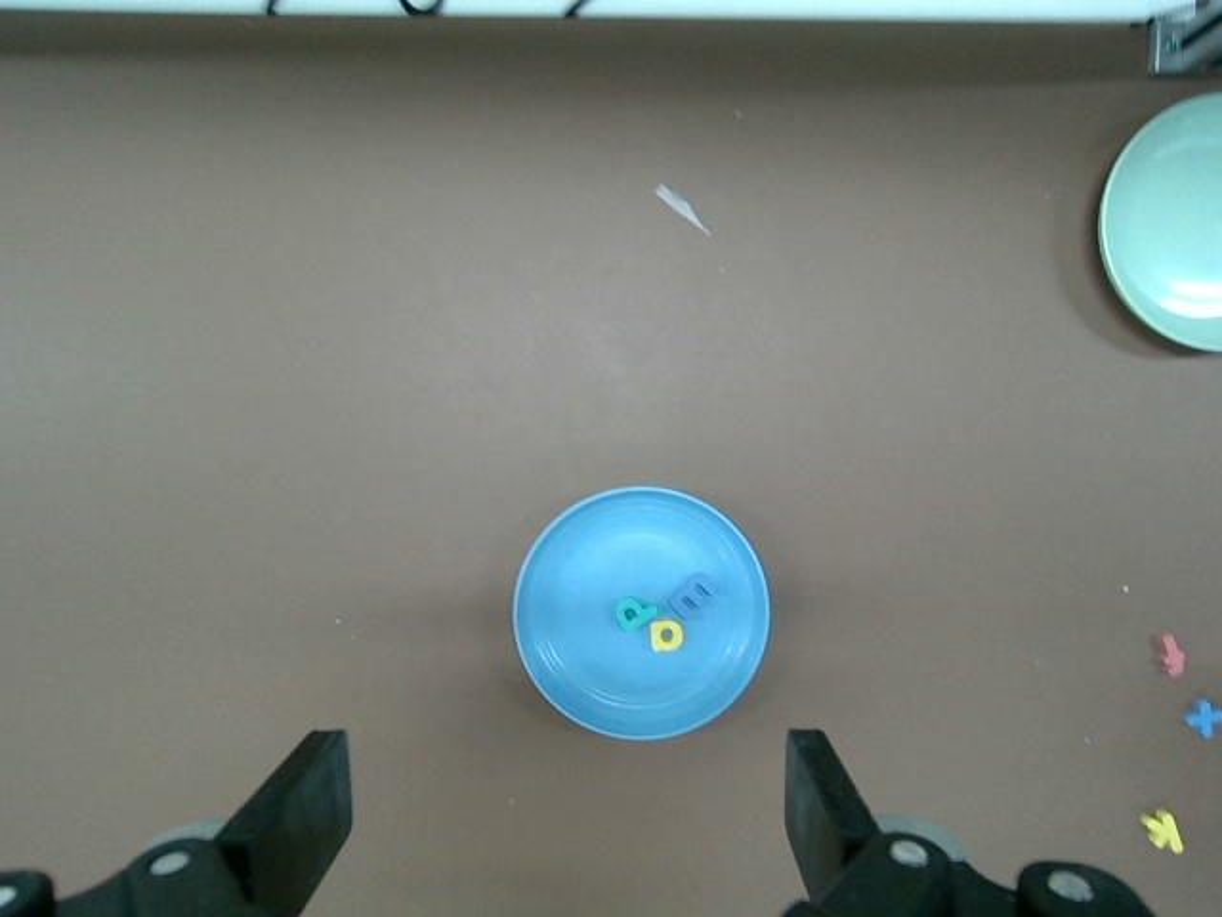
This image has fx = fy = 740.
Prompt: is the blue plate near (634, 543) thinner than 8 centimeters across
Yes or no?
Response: No.

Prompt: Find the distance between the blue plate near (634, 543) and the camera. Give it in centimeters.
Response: 58.7 centimeters.

